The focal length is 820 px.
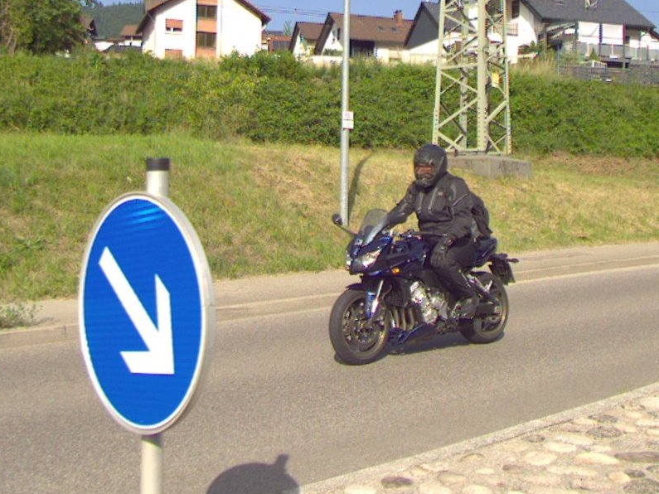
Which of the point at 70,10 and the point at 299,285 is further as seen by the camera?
the point at 70,10

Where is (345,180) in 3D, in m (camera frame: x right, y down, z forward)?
(0.25, -1.14, 14.35)

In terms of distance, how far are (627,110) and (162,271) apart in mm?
39318

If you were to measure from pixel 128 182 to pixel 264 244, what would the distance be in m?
2.06

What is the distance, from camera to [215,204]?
11.6m

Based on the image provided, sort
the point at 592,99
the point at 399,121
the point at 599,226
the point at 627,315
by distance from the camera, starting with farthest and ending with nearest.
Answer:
the point at 592,99 > the point at 399,121 > the point at 599,226 > the point at 627,315

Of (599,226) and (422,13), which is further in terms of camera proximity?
(422,13)

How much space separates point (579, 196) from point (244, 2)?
63134 millimetres

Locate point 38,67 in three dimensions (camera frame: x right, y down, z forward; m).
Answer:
(-12.82, -7.55, 34.64)

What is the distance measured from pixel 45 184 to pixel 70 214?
686 millimetres

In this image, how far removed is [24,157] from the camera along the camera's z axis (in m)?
10.5

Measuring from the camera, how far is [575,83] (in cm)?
4852

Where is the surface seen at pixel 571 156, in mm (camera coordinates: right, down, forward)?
(11536, -4265, 39793)

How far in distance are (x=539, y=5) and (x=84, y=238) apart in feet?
183

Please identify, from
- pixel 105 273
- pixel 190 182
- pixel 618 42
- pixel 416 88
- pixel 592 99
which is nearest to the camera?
pixel 105 273

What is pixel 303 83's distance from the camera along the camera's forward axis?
39371 mm

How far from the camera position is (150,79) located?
35863mm

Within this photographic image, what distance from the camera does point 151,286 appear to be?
800cm

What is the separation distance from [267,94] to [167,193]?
2630cm

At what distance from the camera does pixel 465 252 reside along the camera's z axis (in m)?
7.19

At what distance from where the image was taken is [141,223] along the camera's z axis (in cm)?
1036

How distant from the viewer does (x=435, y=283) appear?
724cm

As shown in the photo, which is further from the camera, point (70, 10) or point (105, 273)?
point (70, 10)
